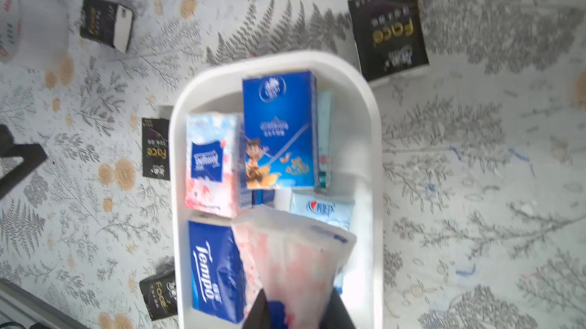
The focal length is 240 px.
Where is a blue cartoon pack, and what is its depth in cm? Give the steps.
Pixel: (280, 97)
Opposite edges: (244, 131), (316, 129)
Span in the image = √((316 − 244)² + (131 − 129)²) = 72 px
Real span ≈ 5.1 cm
Distance = focal length × real span / span in the image = 240 × 5.1 / 72 = 17.0 cm
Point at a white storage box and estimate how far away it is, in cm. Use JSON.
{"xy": [211, 93], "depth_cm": 18.3}
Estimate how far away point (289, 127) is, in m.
0.160
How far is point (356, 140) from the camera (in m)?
0.206
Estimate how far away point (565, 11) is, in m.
0.154
